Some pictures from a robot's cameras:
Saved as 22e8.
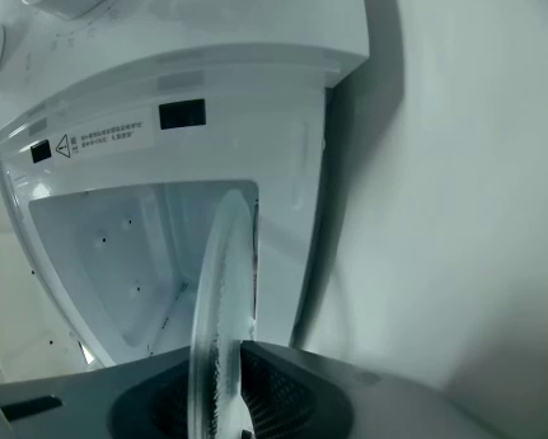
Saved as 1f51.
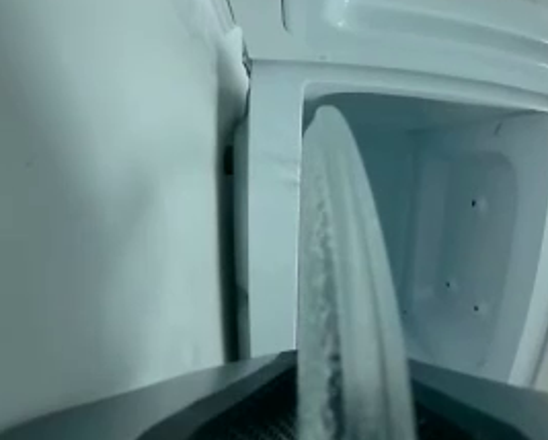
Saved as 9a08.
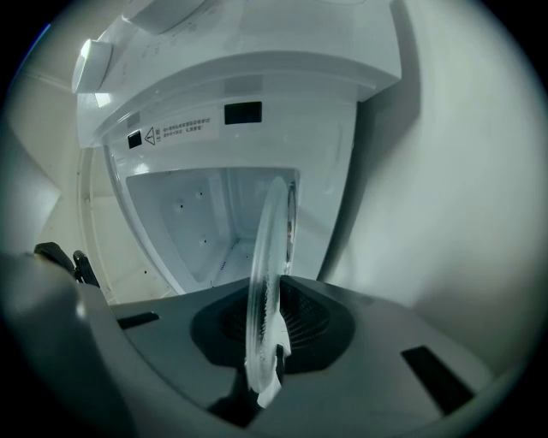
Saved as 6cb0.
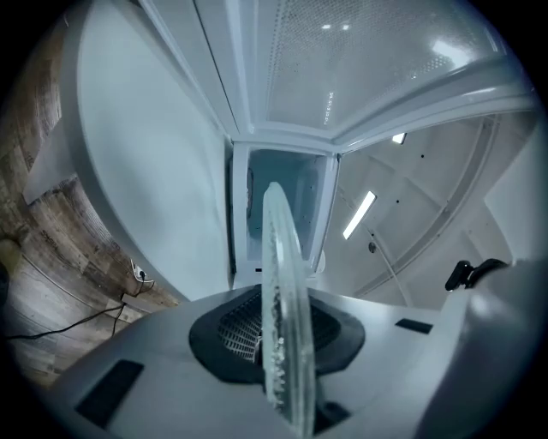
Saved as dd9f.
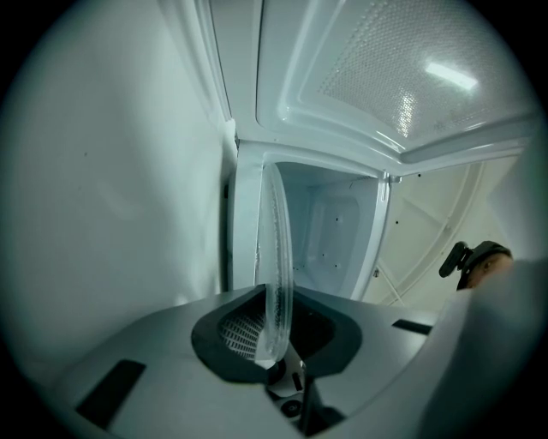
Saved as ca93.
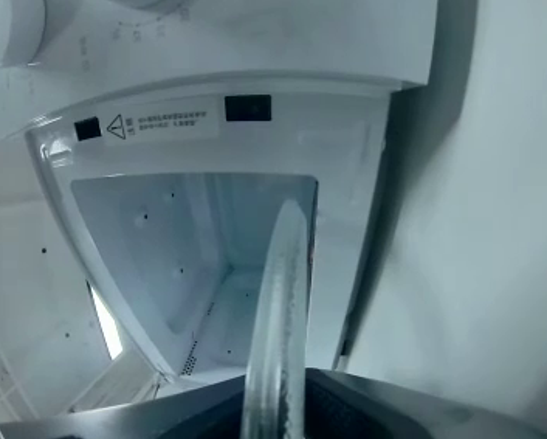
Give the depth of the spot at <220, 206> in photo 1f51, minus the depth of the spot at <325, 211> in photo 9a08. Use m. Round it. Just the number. 0.11
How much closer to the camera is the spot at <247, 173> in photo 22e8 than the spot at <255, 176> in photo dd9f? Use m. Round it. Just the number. 0.05
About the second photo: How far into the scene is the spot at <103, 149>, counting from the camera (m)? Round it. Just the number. 0.07
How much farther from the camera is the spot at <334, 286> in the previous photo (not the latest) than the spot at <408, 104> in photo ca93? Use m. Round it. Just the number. 0.15
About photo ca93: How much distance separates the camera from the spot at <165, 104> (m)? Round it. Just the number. 0.11
